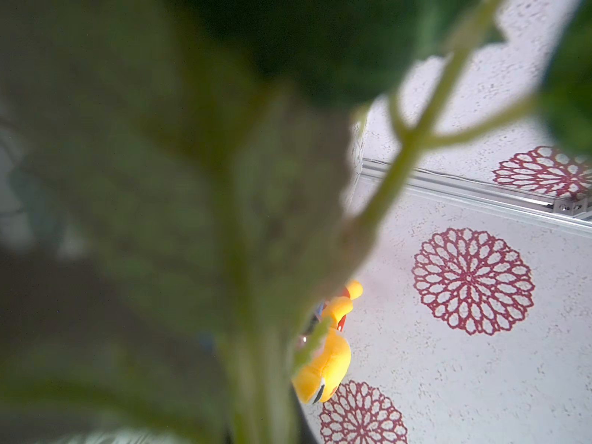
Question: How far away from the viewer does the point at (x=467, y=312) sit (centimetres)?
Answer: ~55.8 centimetres.

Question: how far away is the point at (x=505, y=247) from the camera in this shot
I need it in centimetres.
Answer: ~57.6 centimetres.

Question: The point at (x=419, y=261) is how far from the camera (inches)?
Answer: ~23.4 inches.

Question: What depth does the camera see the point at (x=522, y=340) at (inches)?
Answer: ~21.0 inches.

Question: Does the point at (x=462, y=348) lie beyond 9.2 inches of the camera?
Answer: Yep.

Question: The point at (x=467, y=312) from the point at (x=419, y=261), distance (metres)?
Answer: ~0.123 metres.

